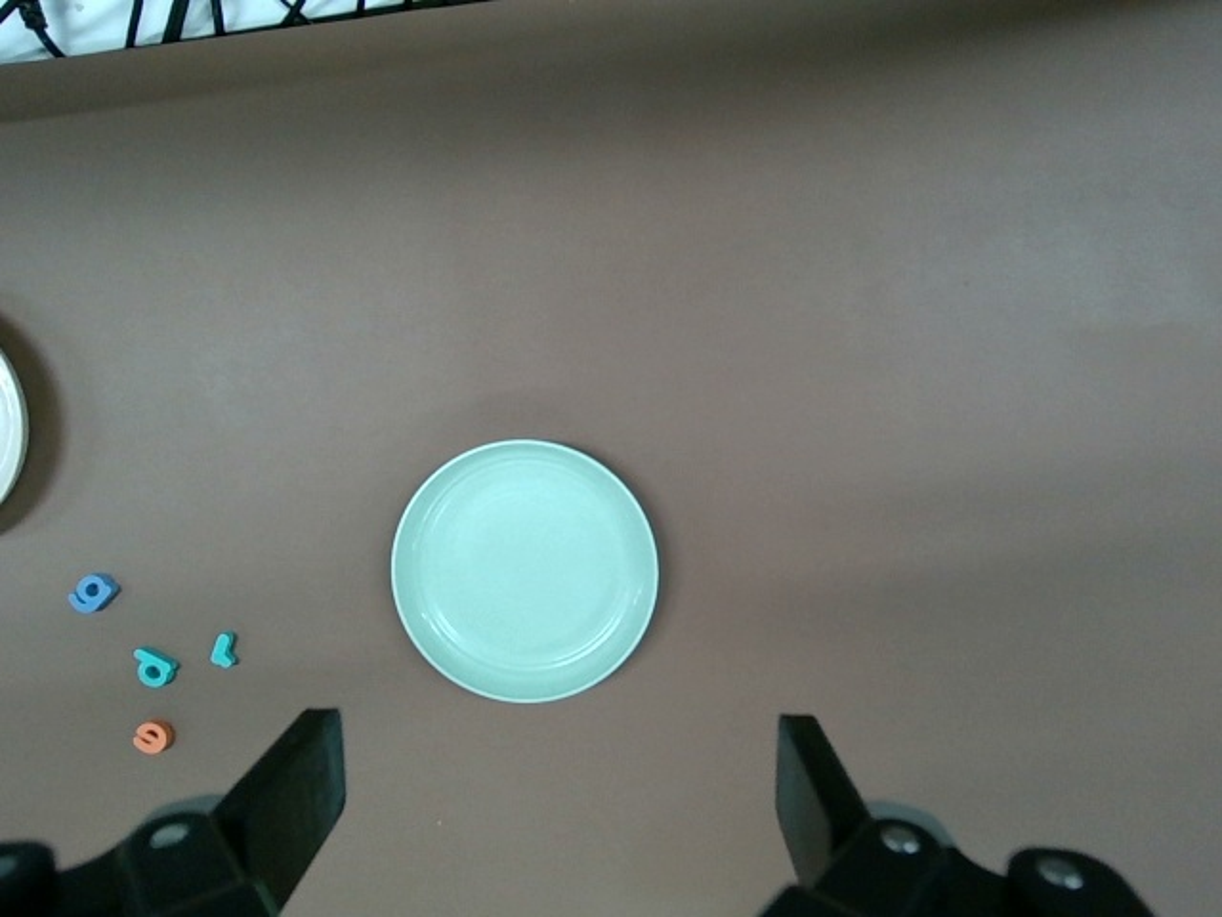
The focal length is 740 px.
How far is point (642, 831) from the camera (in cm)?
59.2
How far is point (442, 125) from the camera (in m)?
0.55
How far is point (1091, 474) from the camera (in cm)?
56.0
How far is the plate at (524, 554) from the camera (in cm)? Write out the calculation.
True span ≈ 19.9 cm
Opposite edges: (392, 571), (657, 571)
Apparent span = 657 − 392 = 265 px
Depth = focal length × true span ÷ apparent span = 740 × 19.9 ÷ 265 = 55.6 cm
